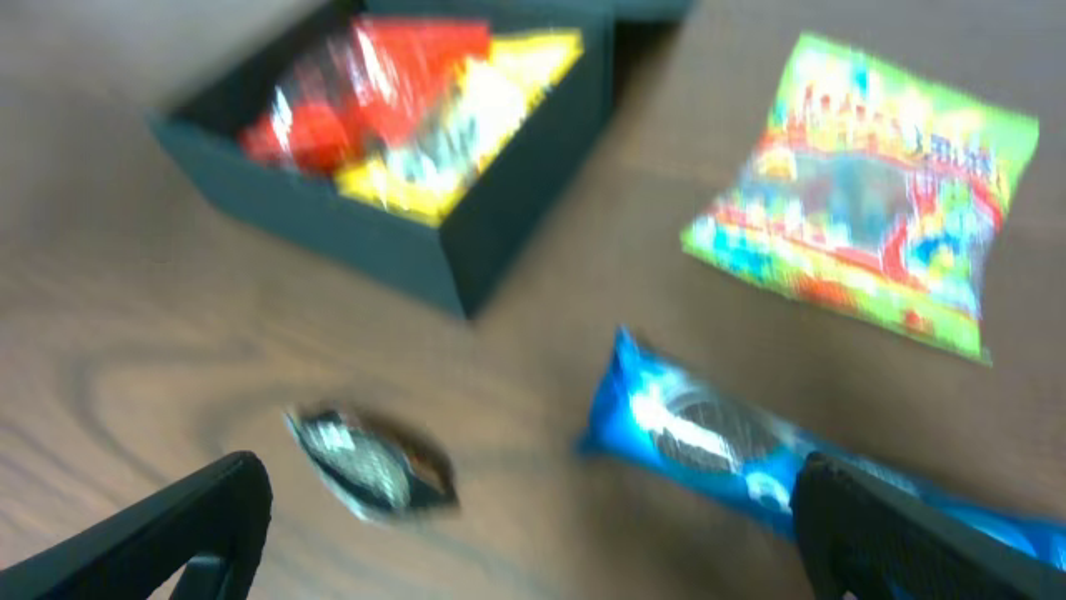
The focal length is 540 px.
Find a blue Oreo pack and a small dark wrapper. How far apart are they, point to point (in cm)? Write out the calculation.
Blue Oreo pack: at (690, 434), depth ≈ 20.1 cm
Small dark wrapper: at (383, 467), depth ≈ 22.1 cm
Offset in the image plane ≈ 12.1 cm
Depth offset = 22.1 - 20.1 = 2.0 cm
Total distance = √(offset in the image plane² + depth offset²) = √(12.1² + 2.0²) = 12.3 cm
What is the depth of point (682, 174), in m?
0.34
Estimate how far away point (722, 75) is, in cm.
39.4
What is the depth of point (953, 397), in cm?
24.3
